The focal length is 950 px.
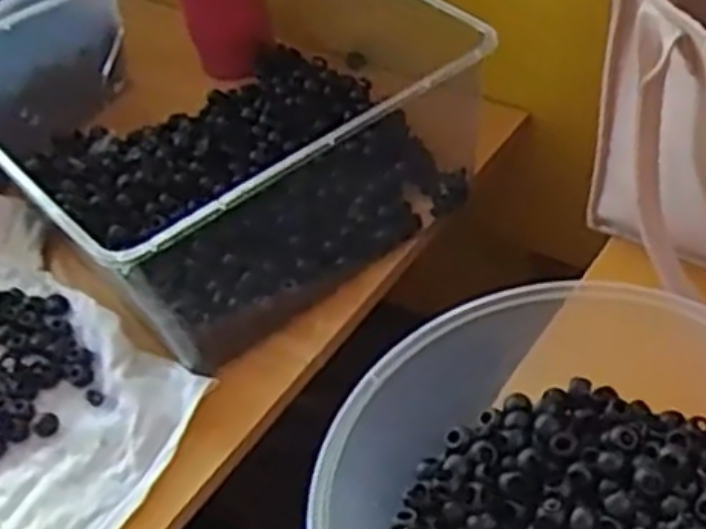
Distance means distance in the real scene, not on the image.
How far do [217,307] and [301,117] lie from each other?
21.7 centimetres

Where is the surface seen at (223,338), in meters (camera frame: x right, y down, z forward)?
(-0.084, 0.050, 0.662)

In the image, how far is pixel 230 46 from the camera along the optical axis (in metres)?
0.901

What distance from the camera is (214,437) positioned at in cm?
62.5

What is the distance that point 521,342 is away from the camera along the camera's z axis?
0.564 m

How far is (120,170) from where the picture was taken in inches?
30.08

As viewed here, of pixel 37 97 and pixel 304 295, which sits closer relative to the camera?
pixel 304 295

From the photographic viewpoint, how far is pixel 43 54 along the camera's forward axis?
83.6cm

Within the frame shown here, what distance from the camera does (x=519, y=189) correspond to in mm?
860

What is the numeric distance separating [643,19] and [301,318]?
334mm

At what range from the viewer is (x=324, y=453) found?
435 millimetres

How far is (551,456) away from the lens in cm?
46.7

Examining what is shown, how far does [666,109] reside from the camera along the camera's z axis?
0.484 meters

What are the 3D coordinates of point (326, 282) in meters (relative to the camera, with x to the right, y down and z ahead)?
(-0.017, 0.014, 0.699)

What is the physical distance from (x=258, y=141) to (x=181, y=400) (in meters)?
0.249

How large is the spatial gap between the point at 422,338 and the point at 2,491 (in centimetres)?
31.2

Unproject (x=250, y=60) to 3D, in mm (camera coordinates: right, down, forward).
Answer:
(-90, -190, 920)

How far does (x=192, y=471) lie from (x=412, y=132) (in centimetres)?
32.7

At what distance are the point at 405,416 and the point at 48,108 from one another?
45.5cm
